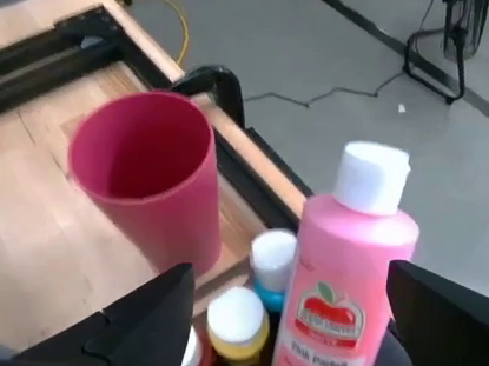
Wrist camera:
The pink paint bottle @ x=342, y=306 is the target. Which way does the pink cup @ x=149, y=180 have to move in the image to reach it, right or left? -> Right
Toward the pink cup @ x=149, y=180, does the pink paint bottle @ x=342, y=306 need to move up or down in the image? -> Up
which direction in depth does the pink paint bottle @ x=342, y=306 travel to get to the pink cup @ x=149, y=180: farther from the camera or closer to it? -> Farther
